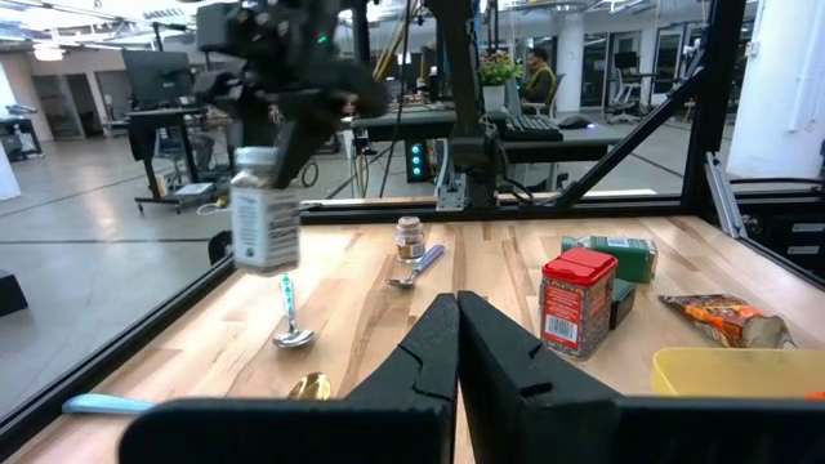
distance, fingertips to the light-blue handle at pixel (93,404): 38 cm
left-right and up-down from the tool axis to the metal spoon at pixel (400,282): left by 3 cm / down by 18 cm
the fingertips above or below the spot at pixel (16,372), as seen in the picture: above
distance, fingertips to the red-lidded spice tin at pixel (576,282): 27 cm
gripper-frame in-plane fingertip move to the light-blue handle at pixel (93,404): left by 28 cm / down by 19 cm
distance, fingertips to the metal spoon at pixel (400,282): 41 cm
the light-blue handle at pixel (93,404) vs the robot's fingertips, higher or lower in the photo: lower
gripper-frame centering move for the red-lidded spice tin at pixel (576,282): right by 12 cm / down by 10 cm
